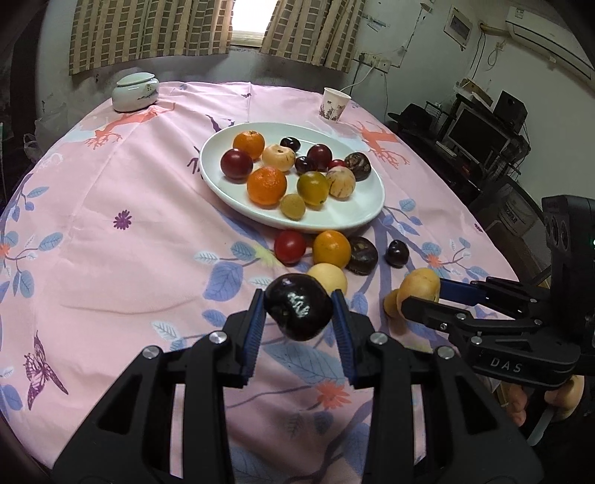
[request] Direction in the image for moving the monitor to the dark purple fruit @ column 298, row 312? Answer up or down.
[reply] down
[request] To get to the dark purple fruit @ column 298, row 312, which way along the depth axis does the monitor move, closer to the camera or farther from it?
[reply] closer
[request] Which is it for the small yellow fruit @ column 390, row 302 to reach the dark purple fruit @ column 298, row 312: farther from the camera, or closer to it?
[reply] closer
[request] Moving the monitor horizontally to reach the dark purple fruit @ column 298, row 312: right or left?
[reply] left
[request] In the camera view, which way is the dark purple fruit @ column 298, row 312 from the small yellow fruit @ column 390, row 302: left or right?
[reply] left
[request] In the image, is the small yellow fruit @ column 390, row 302 down or up with respect to the monitor?
[reply] down
